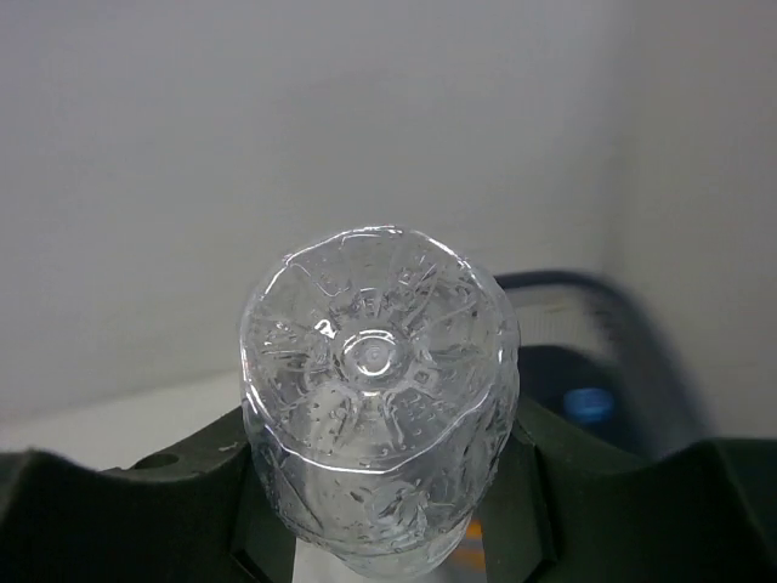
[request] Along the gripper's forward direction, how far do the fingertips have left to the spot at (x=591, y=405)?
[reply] 15.3cm
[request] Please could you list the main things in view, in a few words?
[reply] Clear plastic bottle, black gripper fingers, blurry dark container with a blue spot
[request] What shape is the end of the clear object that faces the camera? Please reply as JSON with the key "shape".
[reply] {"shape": "round"}
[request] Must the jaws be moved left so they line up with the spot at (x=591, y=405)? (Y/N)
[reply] N
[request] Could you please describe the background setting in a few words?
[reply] Plain, pale grey-white walls, out of focus
